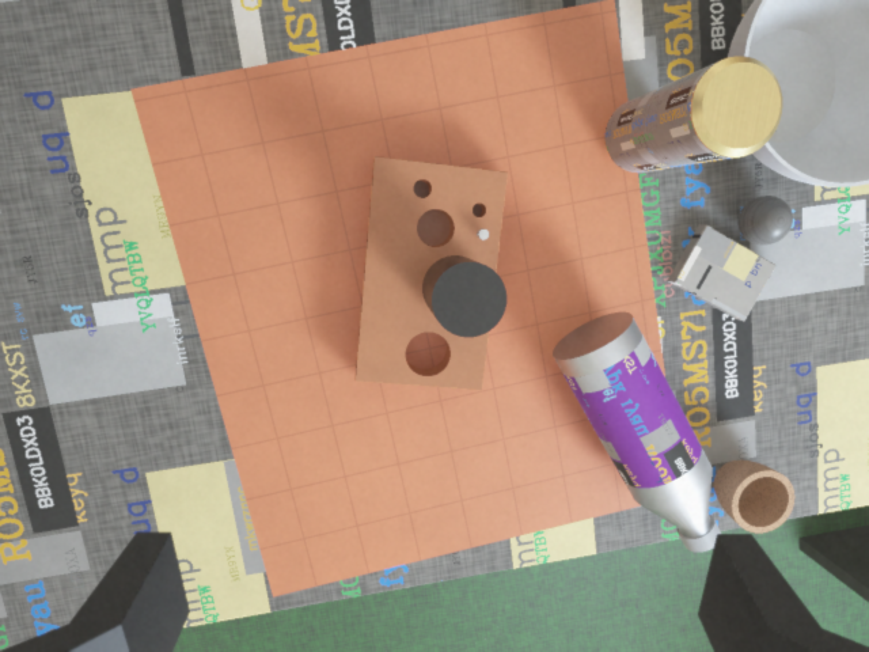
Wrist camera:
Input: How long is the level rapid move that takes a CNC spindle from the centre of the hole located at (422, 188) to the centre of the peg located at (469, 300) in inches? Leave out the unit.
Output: 3
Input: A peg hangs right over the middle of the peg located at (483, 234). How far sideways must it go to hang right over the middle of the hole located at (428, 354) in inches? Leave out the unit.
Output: 4
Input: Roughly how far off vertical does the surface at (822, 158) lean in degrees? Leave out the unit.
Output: 35
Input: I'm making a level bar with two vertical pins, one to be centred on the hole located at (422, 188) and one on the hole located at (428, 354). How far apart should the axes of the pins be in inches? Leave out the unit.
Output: 5
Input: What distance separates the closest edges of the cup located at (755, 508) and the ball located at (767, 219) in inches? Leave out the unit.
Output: 7
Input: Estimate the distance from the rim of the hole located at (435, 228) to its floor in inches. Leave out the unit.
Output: 1
